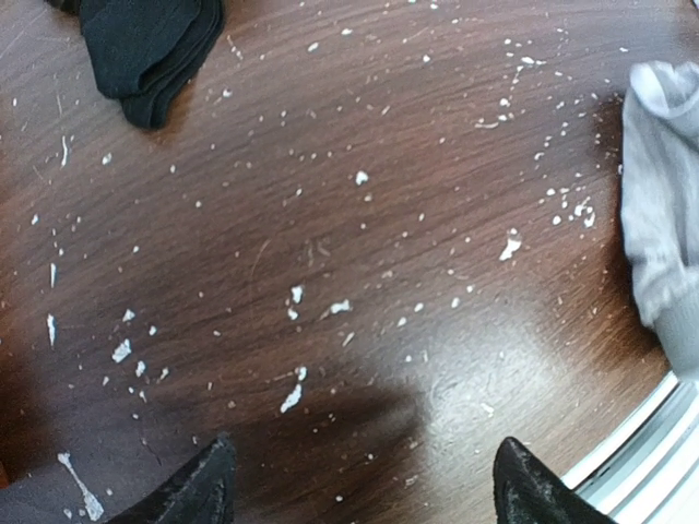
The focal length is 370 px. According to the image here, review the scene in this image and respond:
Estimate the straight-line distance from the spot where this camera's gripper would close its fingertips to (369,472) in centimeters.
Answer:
3.5

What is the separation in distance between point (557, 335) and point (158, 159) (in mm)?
181

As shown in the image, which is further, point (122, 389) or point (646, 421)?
point (646, 421)

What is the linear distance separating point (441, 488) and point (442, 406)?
3.4 centimetres

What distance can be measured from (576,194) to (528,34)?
101 millimetres

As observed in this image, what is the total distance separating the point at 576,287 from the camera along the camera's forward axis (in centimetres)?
14.3

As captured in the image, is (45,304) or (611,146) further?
(611,146)

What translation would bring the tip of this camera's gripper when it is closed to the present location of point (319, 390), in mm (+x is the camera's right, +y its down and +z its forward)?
(-15, -11, 31)

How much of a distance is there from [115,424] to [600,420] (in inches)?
8.15

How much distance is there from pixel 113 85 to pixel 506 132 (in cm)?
17.2

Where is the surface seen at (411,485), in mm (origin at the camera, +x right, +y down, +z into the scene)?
(19, 81, 123)

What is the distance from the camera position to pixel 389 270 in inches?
5.27

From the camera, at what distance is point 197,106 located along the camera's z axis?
13.5cm

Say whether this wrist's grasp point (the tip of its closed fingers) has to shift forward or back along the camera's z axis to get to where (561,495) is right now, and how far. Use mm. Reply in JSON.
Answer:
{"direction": "back", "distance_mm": 34}

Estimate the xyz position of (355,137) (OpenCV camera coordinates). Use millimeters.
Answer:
(-2, -54, 141)

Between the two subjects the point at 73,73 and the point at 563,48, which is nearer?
the point at 73,73

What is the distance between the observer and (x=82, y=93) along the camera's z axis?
130mm

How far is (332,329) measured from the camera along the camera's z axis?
128 millimetres

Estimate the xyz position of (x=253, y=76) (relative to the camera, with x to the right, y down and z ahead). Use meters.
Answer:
(-0.046, -0.085, 0.140)

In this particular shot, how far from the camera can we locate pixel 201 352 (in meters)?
0.121

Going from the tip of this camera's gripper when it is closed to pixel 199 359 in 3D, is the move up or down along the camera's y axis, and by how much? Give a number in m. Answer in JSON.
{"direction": "up", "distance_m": 0.021}

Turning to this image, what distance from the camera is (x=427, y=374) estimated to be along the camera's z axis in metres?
0.130

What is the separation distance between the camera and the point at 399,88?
0.147m

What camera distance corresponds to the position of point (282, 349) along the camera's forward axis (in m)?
0.125

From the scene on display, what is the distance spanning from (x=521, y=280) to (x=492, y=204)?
0.109ft
